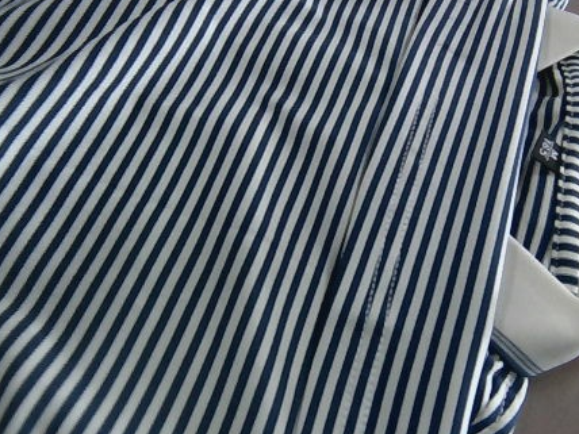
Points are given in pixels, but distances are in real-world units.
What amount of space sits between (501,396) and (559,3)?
20.6 centimetres

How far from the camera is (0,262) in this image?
19.7 cm

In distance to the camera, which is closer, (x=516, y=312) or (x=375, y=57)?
(x=516, y=312)

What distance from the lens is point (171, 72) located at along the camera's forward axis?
0.25 meters

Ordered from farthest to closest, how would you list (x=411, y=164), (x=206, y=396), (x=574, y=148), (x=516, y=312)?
(x=574, y=148), (x=411, y=164), (x=516, y=312), (x=206, y=396)

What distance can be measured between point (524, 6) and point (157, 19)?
0.531 ft

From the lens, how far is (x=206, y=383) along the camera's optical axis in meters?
0.18

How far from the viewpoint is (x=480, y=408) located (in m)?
0.19

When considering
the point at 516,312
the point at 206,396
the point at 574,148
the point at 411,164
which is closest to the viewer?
the point at 206,396

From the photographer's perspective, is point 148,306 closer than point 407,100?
Yes

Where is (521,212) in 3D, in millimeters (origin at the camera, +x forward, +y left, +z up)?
(236, -88, 2)

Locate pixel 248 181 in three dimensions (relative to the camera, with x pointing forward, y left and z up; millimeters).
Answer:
(224, 15, 13)

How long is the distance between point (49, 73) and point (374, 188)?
0.12 meters

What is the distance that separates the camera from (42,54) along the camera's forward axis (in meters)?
0.24

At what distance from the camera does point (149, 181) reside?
0.22 meters

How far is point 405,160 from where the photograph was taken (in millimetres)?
233

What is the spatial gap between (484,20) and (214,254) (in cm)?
16.4

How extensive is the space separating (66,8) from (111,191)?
0.290 feet

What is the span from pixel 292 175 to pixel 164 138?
4.9 cm

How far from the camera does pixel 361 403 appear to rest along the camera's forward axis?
185 mm

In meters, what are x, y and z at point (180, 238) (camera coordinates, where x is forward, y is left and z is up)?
(0.210, 0.037, -0.007)

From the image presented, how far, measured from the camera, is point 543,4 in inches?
11.27
